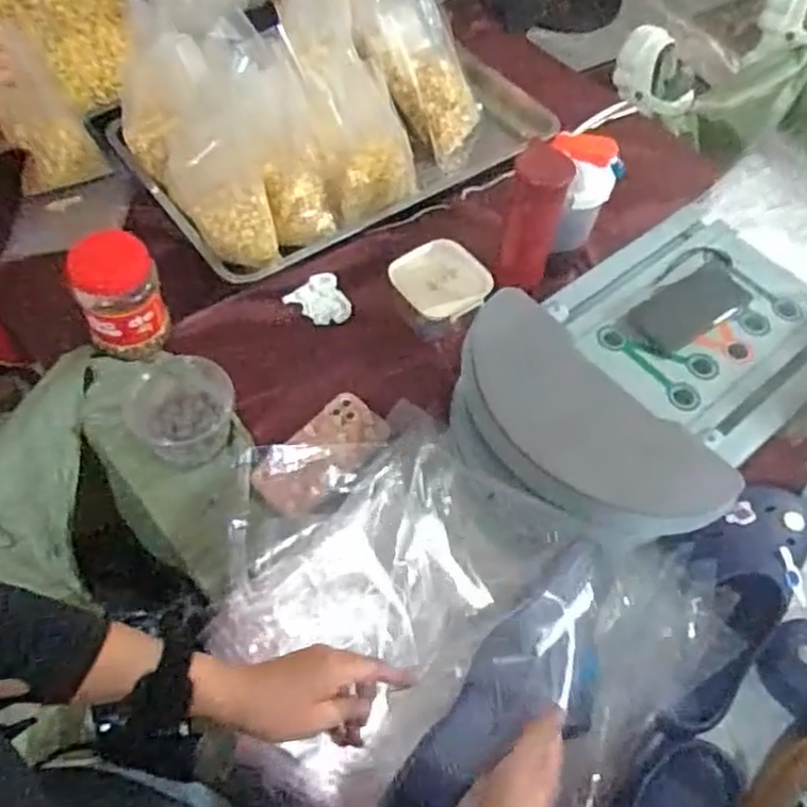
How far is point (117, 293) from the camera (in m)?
0.862
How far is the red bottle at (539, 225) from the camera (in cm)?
91.5
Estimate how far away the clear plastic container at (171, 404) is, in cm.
85.3
